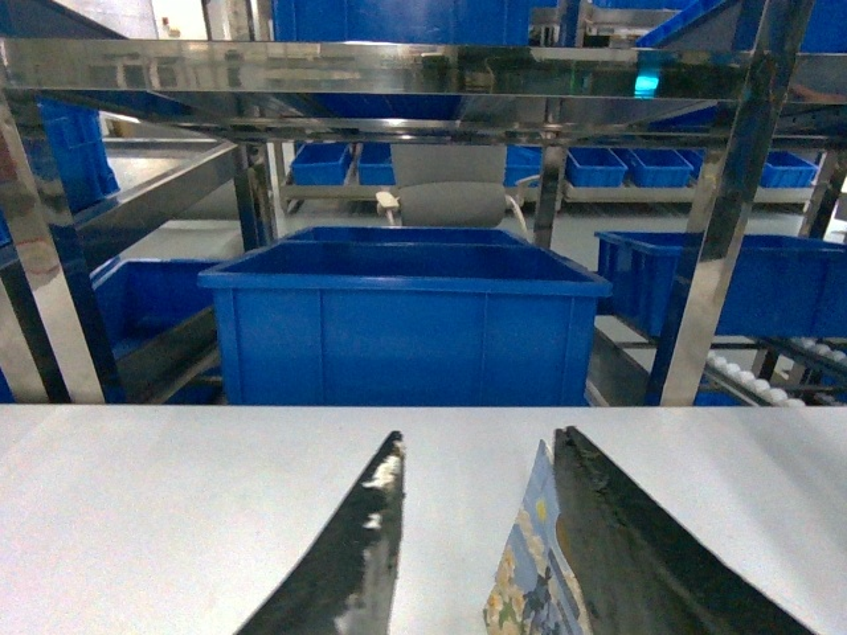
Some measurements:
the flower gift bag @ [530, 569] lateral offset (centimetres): right: 5
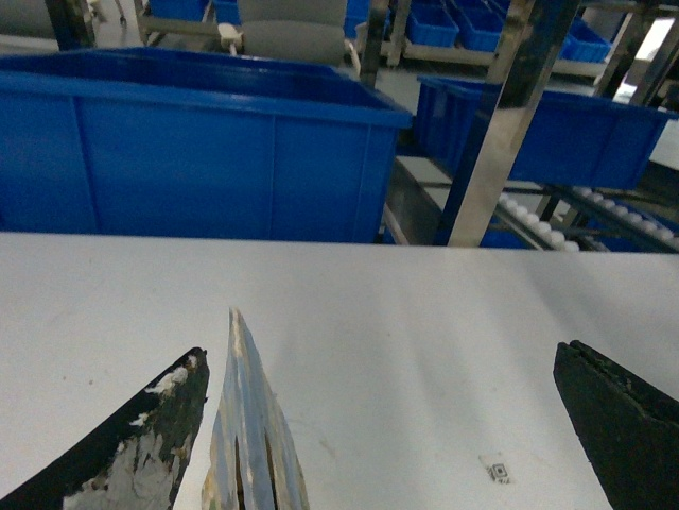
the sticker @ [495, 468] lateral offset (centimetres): right: 9
